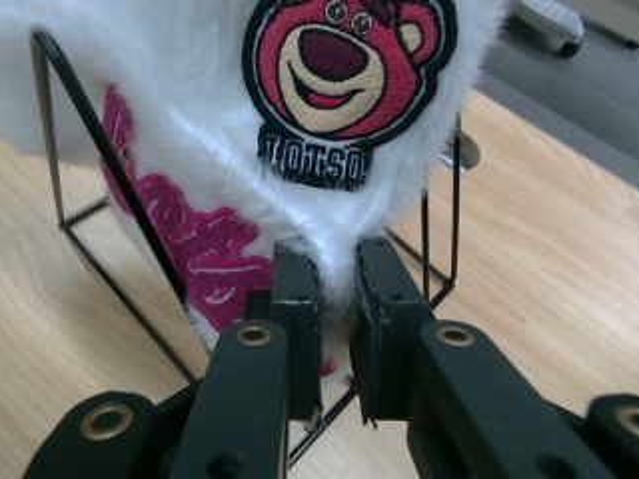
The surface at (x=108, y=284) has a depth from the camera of 24.0 centimeters.
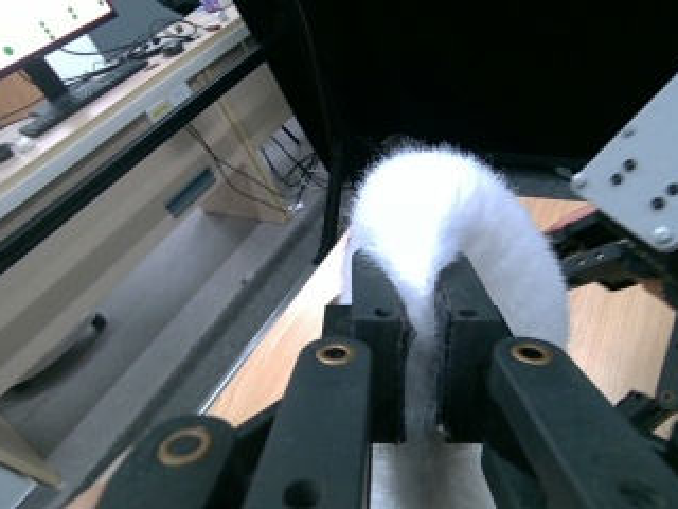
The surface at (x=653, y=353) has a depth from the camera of 42.1 centimeters.
